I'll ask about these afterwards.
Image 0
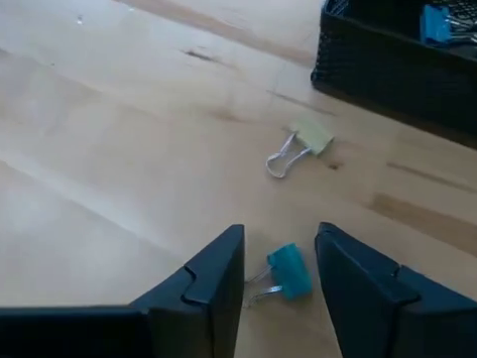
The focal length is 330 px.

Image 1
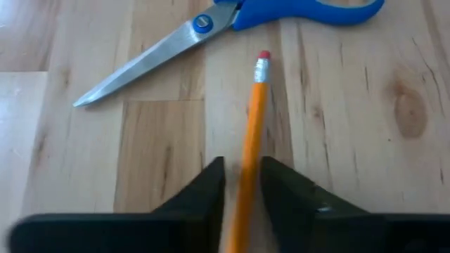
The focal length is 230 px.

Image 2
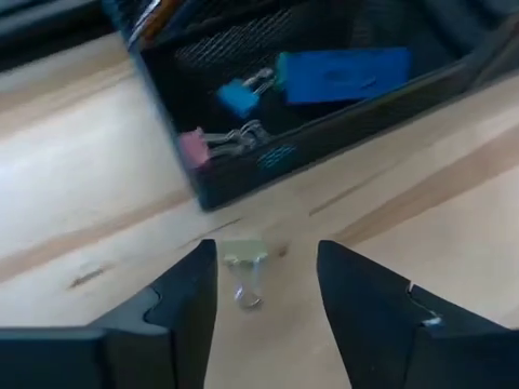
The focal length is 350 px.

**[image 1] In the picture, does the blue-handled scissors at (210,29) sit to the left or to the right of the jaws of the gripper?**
left

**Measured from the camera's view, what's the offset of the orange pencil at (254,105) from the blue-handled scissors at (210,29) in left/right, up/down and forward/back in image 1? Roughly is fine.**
2 centimeters to the right, 4 centimeters down, 1 centimeter back

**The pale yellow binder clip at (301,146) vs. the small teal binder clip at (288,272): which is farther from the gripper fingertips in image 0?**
the pale yellow binder clip

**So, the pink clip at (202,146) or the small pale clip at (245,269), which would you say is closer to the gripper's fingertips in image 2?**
the small pale clip

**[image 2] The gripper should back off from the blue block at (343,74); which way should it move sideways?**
left

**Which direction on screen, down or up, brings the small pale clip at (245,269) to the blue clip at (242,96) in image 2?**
up

